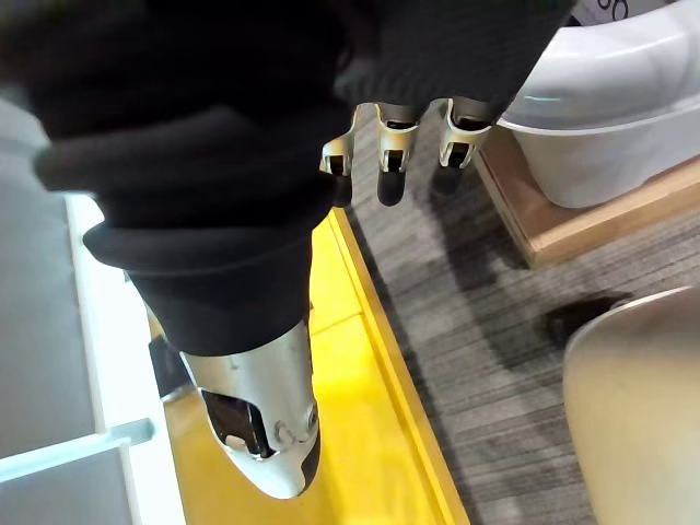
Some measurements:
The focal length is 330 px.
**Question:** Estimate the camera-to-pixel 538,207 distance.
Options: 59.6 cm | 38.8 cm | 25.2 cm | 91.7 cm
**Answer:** 38.8 cm

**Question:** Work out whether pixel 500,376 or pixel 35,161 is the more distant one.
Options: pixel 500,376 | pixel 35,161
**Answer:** pixel 500,376

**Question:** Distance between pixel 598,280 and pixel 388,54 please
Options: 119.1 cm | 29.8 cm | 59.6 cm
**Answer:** 59.6 cm

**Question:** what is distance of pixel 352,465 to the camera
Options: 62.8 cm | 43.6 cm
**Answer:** 43.6 cm

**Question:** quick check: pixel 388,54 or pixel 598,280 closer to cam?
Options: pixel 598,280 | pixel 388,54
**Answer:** pixel 388,54

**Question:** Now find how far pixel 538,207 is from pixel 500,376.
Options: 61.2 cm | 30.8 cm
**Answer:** 30.8 cm

